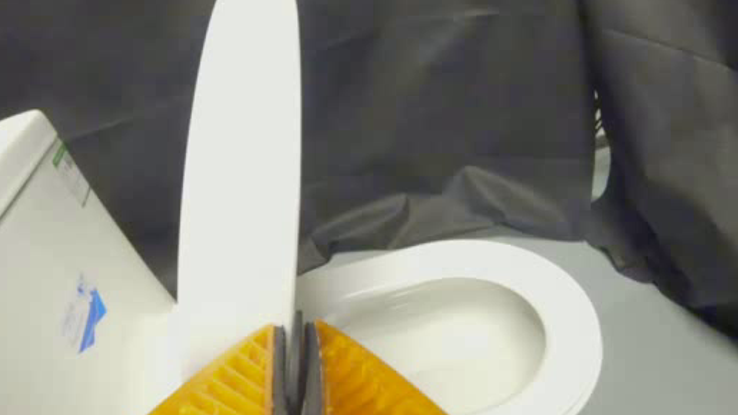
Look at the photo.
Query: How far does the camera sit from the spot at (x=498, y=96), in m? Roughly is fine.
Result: 1.03 m
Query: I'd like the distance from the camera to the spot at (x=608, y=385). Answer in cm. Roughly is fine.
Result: 71 cm
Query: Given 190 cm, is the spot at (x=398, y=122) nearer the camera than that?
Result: yes
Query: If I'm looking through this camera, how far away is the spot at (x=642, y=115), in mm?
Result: 842 mm
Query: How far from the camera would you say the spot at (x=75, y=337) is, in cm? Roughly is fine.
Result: 30 cm
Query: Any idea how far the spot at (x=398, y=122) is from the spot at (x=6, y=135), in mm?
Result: 853 mm
